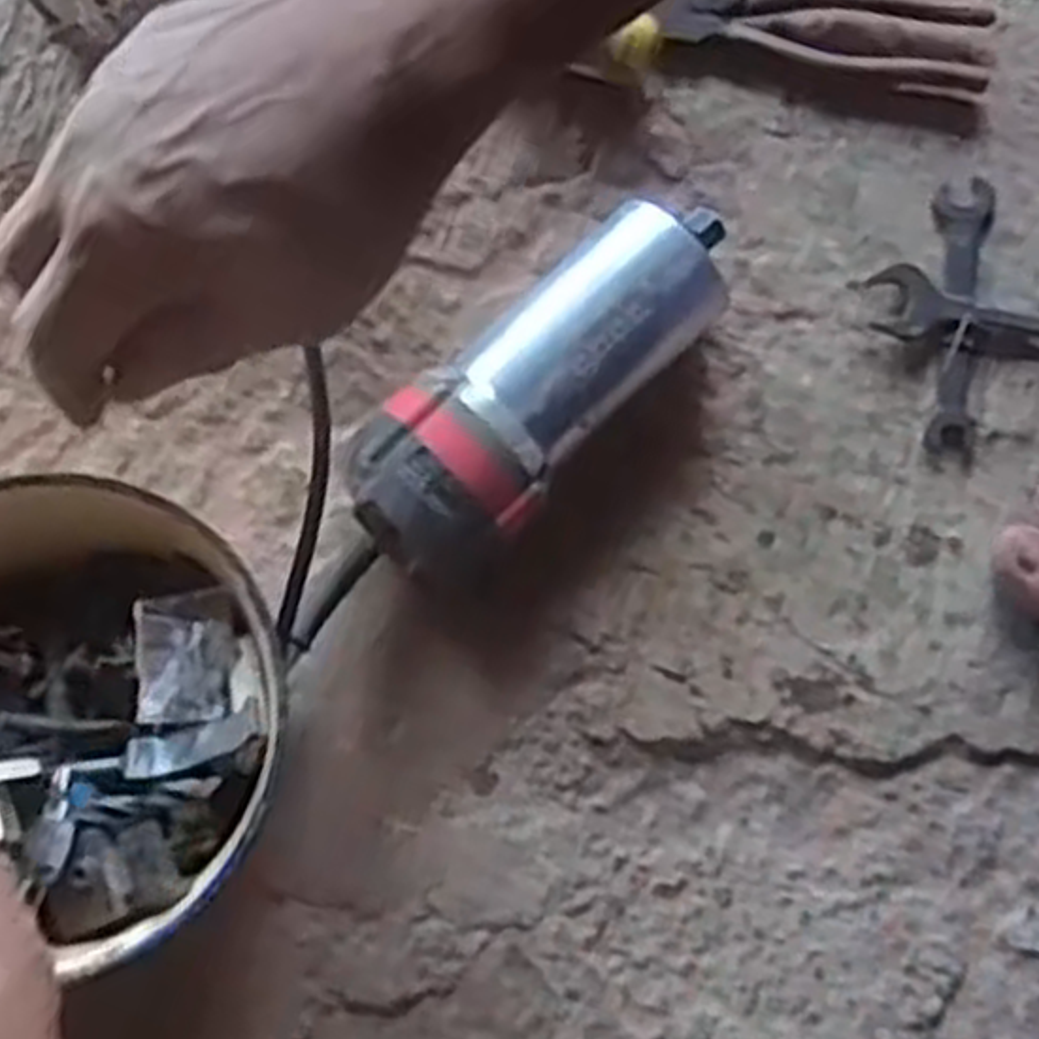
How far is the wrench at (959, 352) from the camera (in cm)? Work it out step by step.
Edges: (966, 181), (957, 462)
Real span across the line of sight ~ 12.4 cm
Span in the image = sqrt((966 - 957)**2 + (462 - 181)**2) = 281 px
Focal length ~ 1440 px
Depth = focal length * real span / span in the image = 1440 * 12.4 / 281 = 63.5 cm
